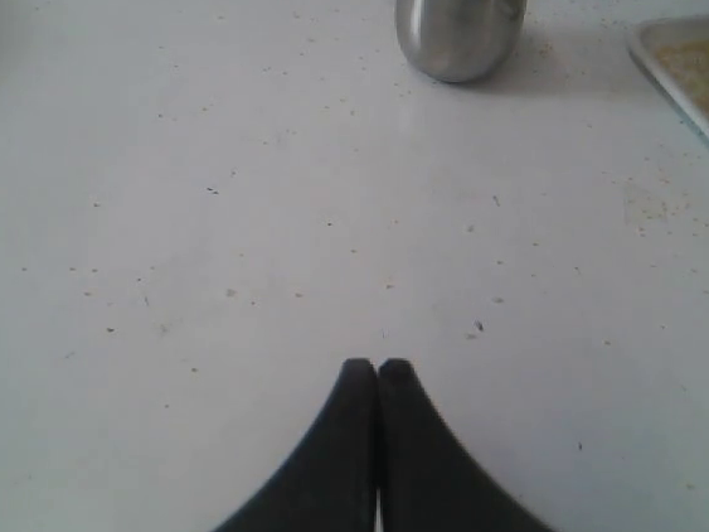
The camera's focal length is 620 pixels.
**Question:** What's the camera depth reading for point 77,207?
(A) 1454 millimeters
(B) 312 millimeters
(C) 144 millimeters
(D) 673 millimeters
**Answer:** B

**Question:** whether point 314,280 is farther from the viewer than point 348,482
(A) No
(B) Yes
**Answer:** B

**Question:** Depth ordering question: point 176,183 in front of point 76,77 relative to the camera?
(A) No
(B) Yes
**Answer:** B

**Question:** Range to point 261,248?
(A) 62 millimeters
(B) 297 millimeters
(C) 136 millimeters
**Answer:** B

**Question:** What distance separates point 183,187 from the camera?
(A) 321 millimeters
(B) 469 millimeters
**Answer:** A

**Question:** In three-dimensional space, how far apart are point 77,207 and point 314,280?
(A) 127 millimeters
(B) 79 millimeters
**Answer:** A

